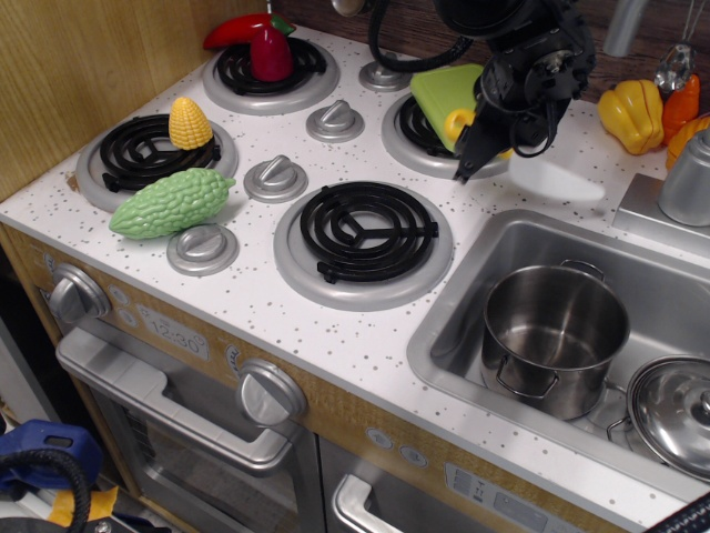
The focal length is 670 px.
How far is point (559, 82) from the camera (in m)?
0.357
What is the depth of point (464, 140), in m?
0.460
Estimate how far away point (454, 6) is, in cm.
27.5
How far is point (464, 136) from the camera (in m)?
0.461
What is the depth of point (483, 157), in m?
0.444
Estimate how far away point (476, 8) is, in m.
0.270
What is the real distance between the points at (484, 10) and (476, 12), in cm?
0.3
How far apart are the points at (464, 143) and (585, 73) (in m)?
0.101
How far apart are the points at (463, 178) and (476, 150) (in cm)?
2.4
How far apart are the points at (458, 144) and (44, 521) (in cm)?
33.3
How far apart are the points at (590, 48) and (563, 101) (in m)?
0.040
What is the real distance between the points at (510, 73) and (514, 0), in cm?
11.8
